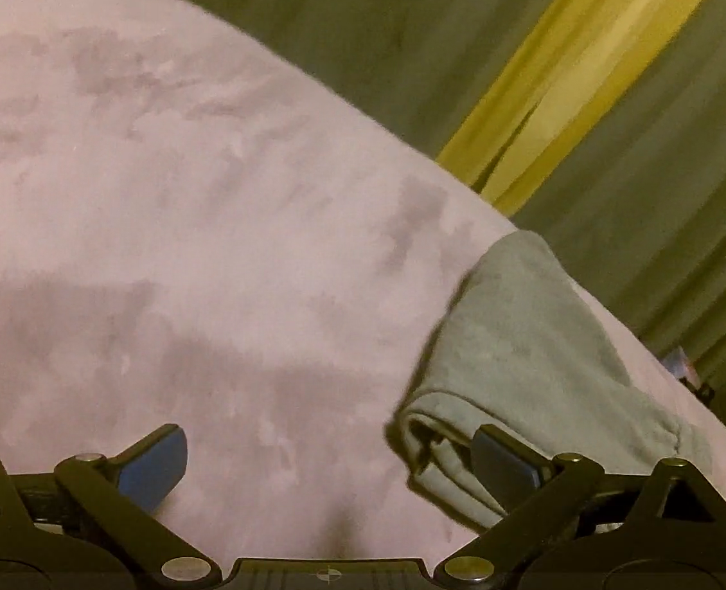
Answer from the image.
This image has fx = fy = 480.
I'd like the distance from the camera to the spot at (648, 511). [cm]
6.9cm.

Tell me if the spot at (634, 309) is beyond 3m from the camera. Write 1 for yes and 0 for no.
0

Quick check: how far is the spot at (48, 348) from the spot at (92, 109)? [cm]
24.4cm.

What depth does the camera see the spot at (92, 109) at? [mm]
350mm.

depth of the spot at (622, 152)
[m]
1.171m.

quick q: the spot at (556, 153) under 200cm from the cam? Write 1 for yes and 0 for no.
1

